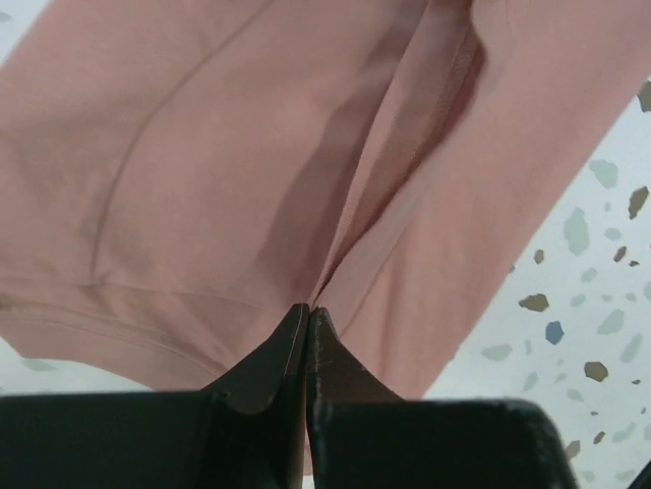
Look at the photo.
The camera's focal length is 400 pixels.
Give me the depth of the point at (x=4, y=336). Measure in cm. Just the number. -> 19.1
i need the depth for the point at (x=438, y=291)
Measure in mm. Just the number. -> 215
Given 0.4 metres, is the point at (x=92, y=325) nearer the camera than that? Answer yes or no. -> Yes.
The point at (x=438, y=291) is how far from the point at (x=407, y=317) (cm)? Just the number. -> 2.2
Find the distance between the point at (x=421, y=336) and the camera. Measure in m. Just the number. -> 0.219
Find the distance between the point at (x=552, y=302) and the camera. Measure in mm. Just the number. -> 235
